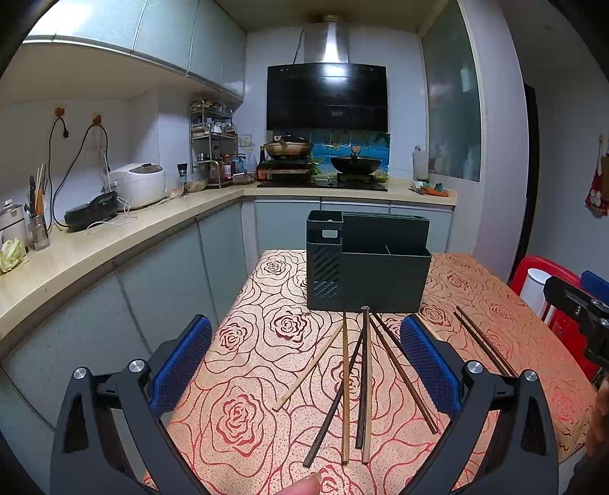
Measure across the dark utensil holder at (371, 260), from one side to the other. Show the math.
Actual size ≈ 15.8 cm
Opposite edges: (365, 305), (370, 213)
Size in the image = √((370 - 365)² + (305 - 213)²) = 92 px
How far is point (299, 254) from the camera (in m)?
0.651
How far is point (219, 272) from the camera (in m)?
1.075
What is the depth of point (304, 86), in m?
1.347
